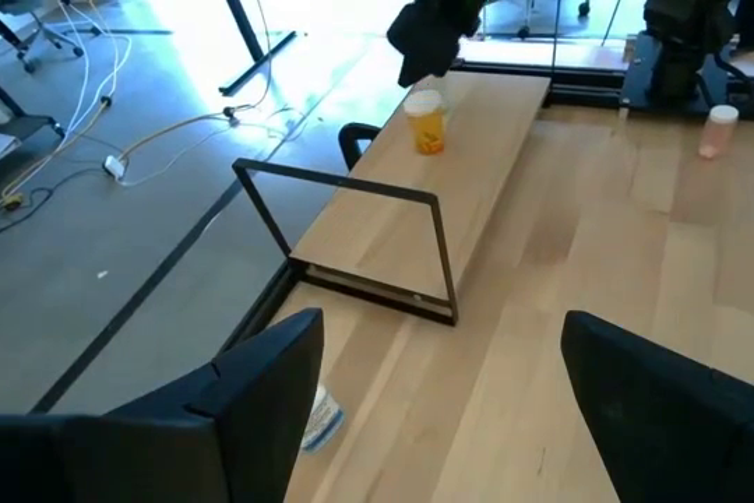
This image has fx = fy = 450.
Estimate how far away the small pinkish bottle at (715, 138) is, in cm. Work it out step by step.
Real size: about 6.2 cm
Edge pixels: (708, 158), (727, 105)
Size in the image = sqrt((727 - 708)^2 + (158 - 105)^2) = 56 px
Distance from the camera = focal length * real size / size in the image = 450 * 6.2 / 56 = 49.8 cm
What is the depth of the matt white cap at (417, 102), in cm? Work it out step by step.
Real size: about 4.6 cm
Edge pixels: (404, 102), (441, 102)
Size in the image = 441 - 404 = 37 px
Distance from the camera = focal length * real size / size in the image = 450 * 4.6 / 37 = 55.9 cm
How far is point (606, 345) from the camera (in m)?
0.087
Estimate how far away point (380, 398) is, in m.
0.433
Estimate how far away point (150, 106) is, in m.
2.761
